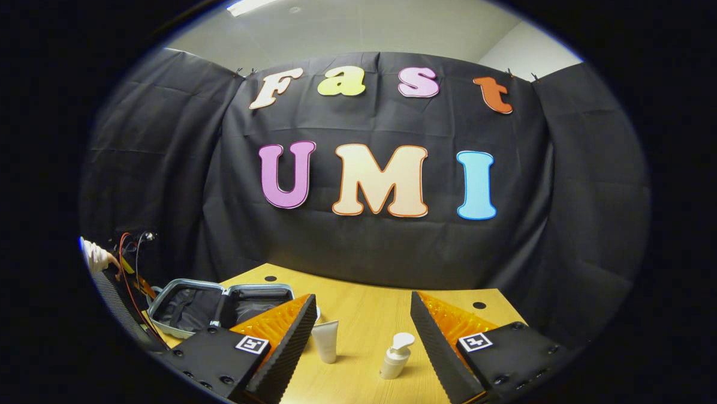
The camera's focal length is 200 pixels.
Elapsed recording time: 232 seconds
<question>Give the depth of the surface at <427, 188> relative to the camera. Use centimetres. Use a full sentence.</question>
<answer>The z-distance from the camera to the surface at <427, 188> is 71.6 cm.</answer>
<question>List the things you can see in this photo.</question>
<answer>I can see a white tube, a white pump bottle, an open case, a wooden table, two gripper fingers, black curtains and colourful letters.</answer>
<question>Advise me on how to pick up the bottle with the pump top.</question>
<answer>Grip it around the body and keep it upright, without pressing down on the pump.</answer>
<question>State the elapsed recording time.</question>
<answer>The elapsed recording time is 232 seconds.</answer>
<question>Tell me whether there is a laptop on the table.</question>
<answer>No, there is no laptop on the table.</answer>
